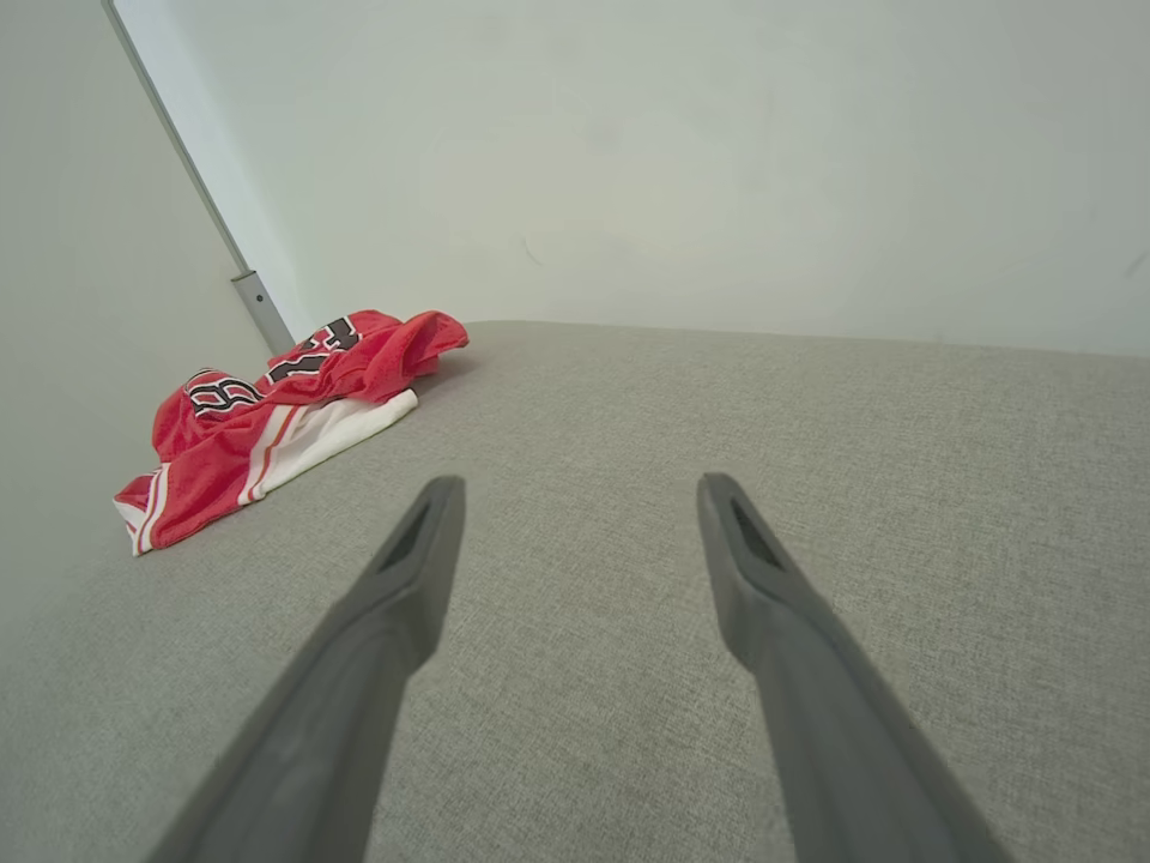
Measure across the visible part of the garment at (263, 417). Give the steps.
Real span ≈ 27.0 cm
Edge pixels: (115, 496), (453, 318)
Apparent span = √((453 - 115)² + (496 - 318)²) = 382 px
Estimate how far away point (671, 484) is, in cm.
26.6
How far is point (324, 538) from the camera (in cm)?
30.4
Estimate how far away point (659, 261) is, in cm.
59.8
